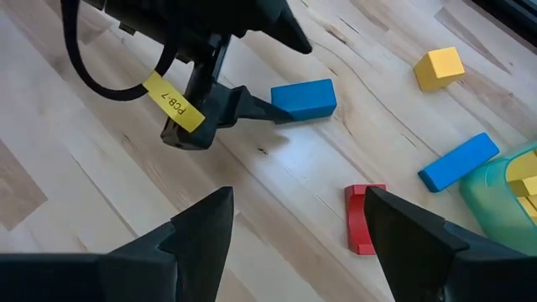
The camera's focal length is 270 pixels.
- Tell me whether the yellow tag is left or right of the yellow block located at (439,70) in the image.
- Left.
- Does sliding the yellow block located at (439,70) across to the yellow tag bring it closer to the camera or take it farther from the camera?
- Closer.
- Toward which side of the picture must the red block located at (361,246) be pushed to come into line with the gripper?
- Left.
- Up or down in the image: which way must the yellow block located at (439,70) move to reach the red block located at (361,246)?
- Down.
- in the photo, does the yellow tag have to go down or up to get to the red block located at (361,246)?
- Down.
